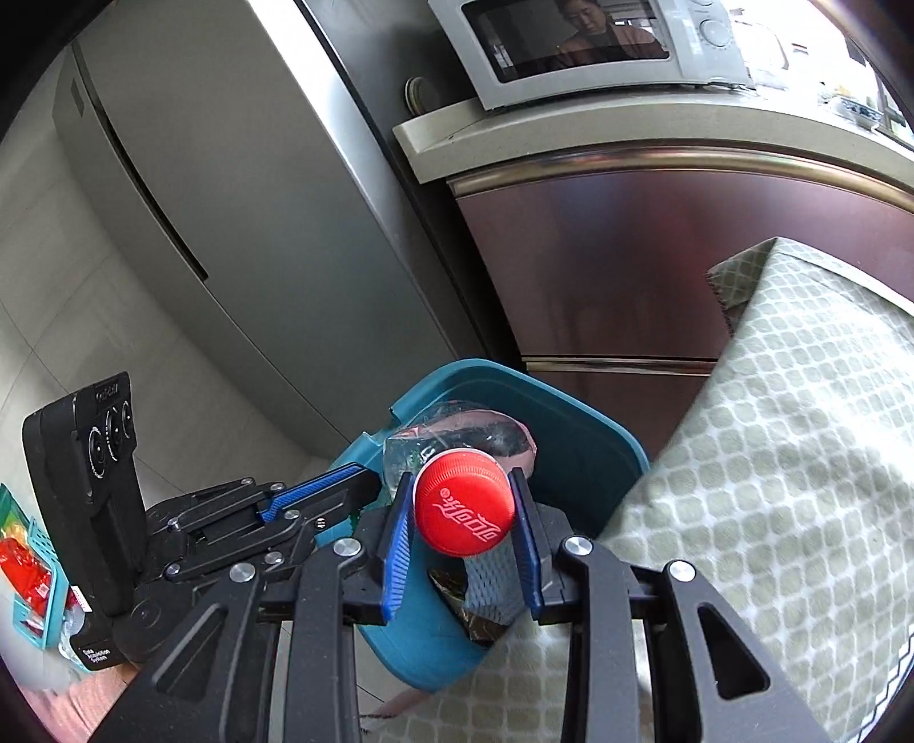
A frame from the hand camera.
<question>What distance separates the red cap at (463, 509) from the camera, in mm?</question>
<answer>About 96 millimetres from the camera.</answer>
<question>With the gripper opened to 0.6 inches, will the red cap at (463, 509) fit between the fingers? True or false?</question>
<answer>false</answer>
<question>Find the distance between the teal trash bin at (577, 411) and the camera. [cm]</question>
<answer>Roughly 20.6 centimetres.</answer>
